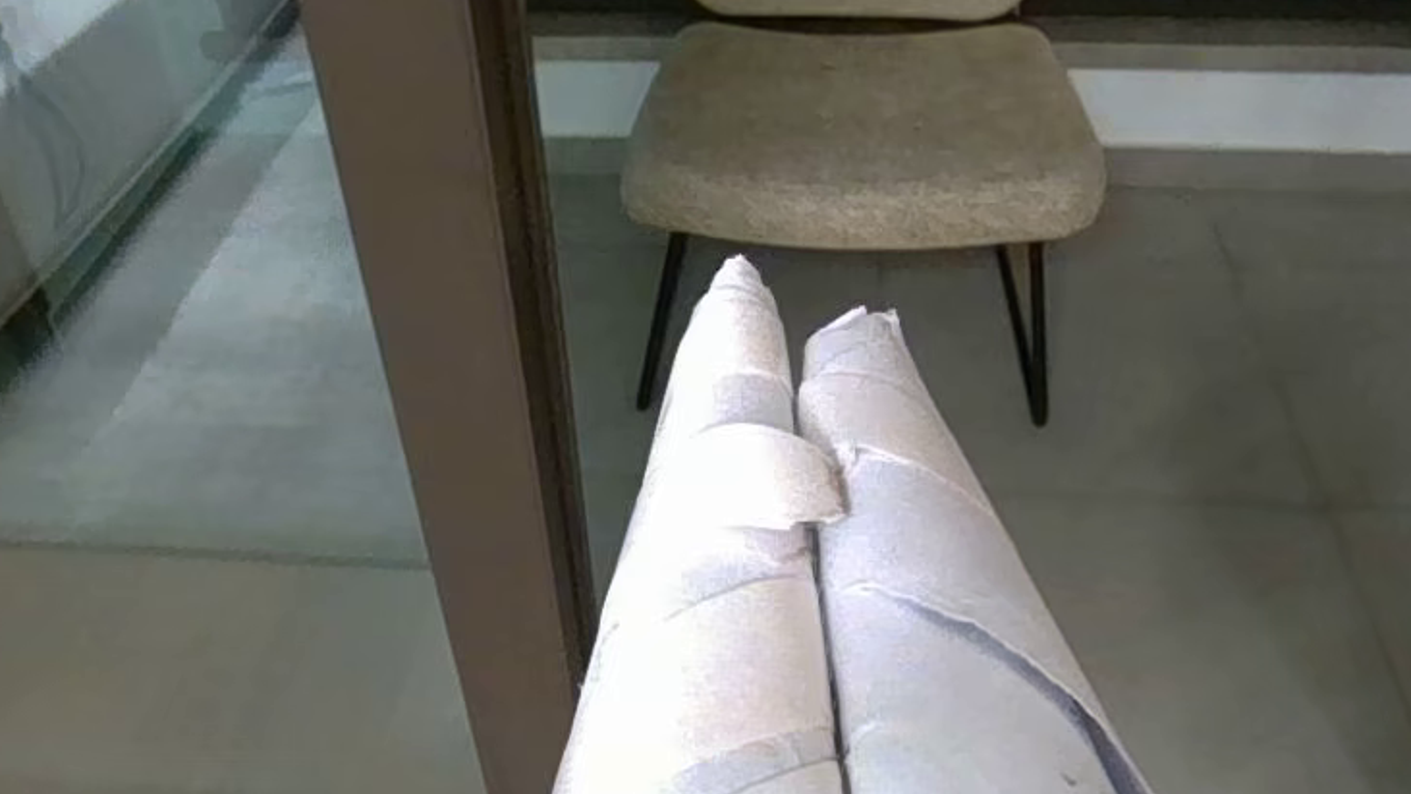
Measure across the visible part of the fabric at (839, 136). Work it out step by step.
True span ≈ 58.6 cm
Endpoints: (632, 135), (1095, 138)
Span in the image = √((1095 - 632)² + (138 - 135)²) = 463 px
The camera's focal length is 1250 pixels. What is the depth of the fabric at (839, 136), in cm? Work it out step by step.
Distance from the camera = focal length · true span / span in the image = 1250 · 58.6 / 463 = 158.2 cm
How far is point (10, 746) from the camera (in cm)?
104.2
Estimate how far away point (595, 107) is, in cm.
211.7
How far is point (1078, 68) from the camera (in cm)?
202.2
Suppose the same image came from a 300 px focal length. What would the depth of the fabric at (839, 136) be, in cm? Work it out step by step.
Distance from the camera = focal length · true span / span in the image = 300 · 58.6 / 463 = 38.0 cm
